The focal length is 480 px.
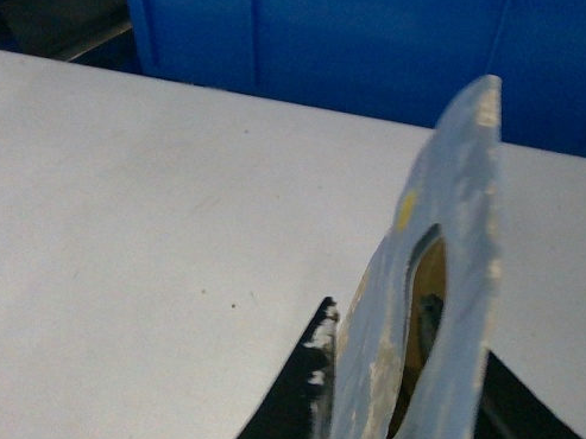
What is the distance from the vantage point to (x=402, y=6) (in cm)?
34.0

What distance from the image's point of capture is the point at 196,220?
11.53 inches

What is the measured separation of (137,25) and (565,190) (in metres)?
0.374

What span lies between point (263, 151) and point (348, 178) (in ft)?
0.209

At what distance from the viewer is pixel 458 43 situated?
0.344m

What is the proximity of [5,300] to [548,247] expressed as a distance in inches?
11.78

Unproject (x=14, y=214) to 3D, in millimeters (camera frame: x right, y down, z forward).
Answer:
(-165, -3, 301)

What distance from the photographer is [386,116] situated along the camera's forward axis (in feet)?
1.317

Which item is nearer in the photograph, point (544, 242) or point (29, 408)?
point (29, 408)

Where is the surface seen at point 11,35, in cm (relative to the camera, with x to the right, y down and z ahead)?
(-26.7, -17.7, 47.7)

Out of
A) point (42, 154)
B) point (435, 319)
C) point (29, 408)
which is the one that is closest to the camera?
point (435, 319)

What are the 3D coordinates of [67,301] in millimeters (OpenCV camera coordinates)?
(-115, 42, 258)

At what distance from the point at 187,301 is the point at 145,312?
0.021 meters

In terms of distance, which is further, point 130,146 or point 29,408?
point 130,146

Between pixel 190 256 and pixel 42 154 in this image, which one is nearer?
pixel 190 256

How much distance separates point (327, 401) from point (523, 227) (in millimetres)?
246

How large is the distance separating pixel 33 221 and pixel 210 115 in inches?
5.27

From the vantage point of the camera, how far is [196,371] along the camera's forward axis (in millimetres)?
230

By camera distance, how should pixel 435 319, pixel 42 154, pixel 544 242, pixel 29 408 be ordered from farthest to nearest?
pixel 42 154
pixel 544 242
pixel 29 408
pixel 435 319

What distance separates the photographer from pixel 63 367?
23.5 centimetres

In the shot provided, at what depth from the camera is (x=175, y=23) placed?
1.361 ft

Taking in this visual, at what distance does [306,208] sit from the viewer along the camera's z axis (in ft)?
0.969

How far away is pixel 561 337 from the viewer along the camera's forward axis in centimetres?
23.3
